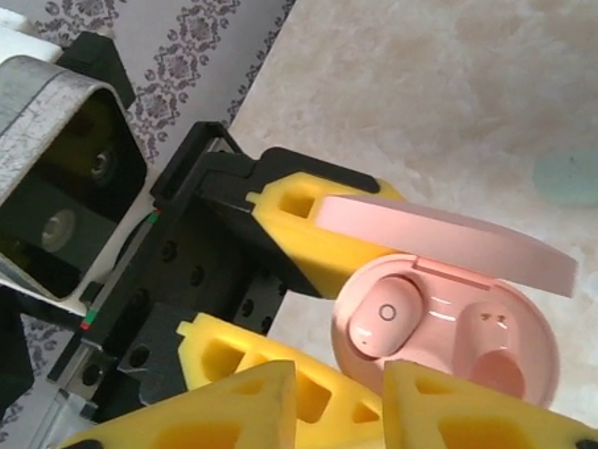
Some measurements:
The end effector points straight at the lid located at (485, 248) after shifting 1.1 in right and 0.7 in up.
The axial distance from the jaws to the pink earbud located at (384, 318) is 1.4 in.
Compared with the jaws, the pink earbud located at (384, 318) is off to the right.
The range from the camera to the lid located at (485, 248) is 3.9 in.
